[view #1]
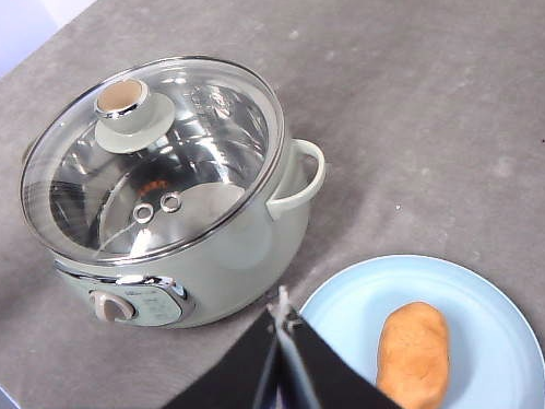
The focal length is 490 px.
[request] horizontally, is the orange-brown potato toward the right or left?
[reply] right
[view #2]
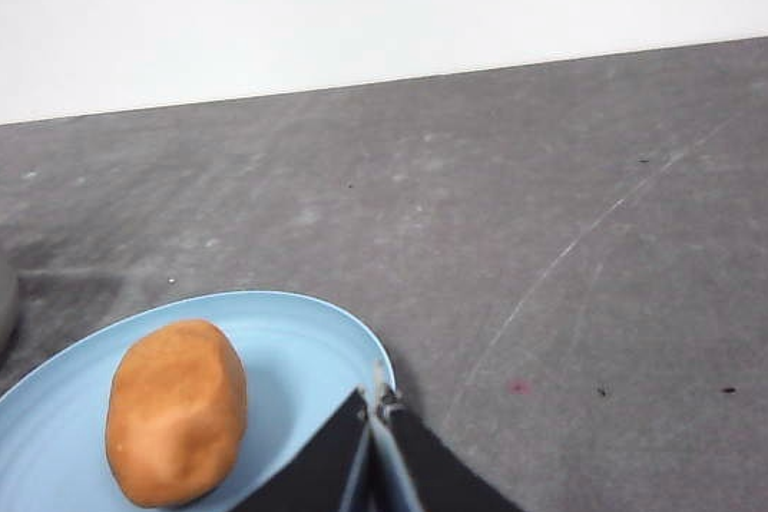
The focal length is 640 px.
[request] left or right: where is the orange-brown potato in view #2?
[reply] left
